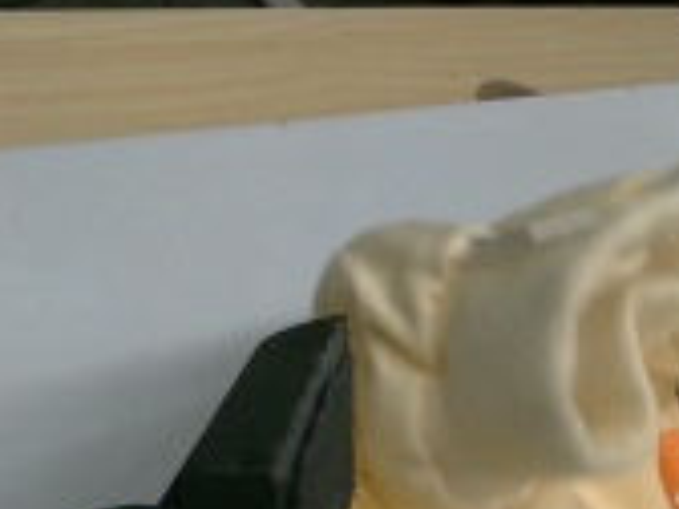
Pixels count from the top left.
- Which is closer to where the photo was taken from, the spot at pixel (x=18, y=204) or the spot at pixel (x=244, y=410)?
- That's the spot at pixel (x=244, y=410).
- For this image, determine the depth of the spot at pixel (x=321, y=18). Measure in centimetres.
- Somewhere near 43.1cm.
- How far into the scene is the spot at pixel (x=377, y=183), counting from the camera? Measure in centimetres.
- It's about 32.1cm away.
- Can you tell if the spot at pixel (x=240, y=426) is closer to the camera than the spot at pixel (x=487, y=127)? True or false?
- true
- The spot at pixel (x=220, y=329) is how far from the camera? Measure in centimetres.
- 25.3cm, roughly.
